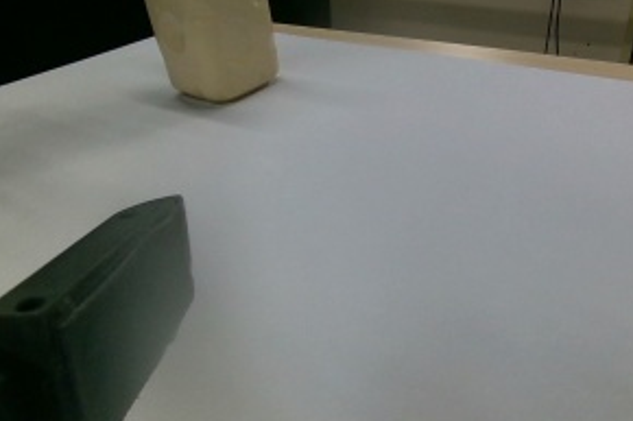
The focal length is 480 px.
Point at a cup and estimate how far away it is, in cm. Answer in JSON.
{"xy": [206, 3], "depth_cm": 36.4}
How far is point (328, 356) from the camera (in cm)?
18.5
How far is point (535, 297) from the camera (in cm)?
20.1
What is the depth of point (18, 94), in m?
0.473
